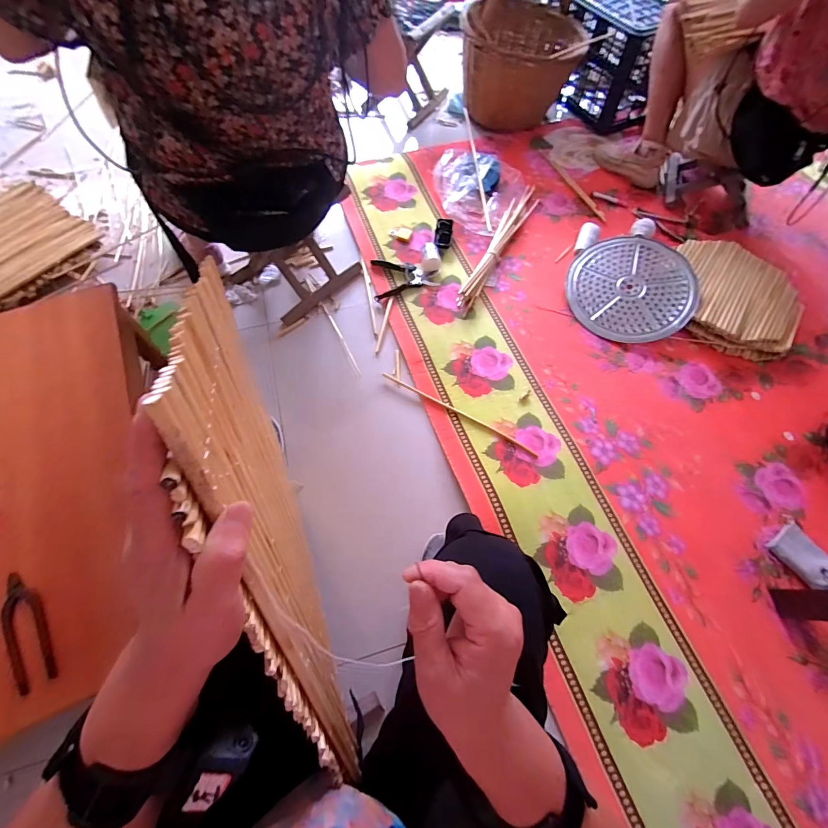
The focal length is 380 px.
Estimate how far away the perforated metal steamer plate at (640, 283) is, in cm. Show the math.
Edge pixels: (564, 289), (699, 289)
Actual size parallel to the image plane ≈ 36.1 cm
Size in pixels = 699 - 564 = 135 px
Depth = focal length · actual size / size in pixels = 380 · 36.1 / 135 = 101.6 cm
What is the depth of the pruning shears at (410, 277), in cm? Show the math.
Edge pixels: (371, 261), (437, 286)
Actual size parallel to the image plane ≈ 19.7 cm
Size in pixels = √((437 - 371)² + (286 - 261)²) = 71 px
Depth = focal length · actual size / size in pixels = 380 · 19.7 / 71 = 105.4 cm
